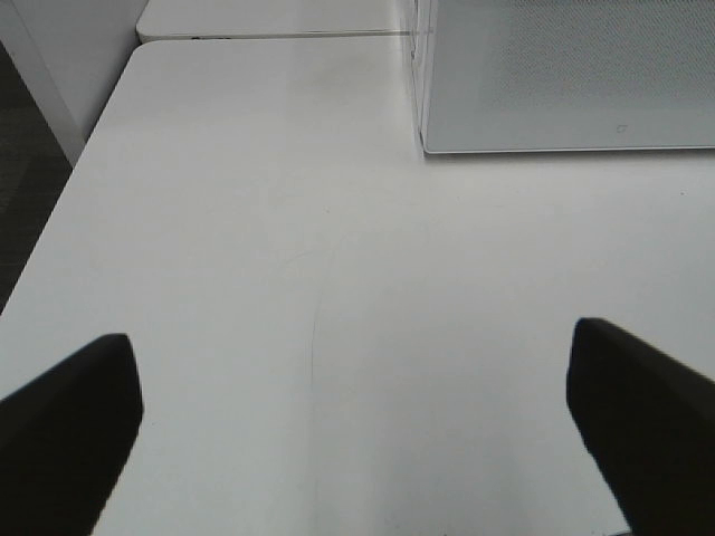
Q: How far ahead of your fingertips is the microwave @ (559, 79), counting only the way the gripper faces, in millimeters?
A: 388
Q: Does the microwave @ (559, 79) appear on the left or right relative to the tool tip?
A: right
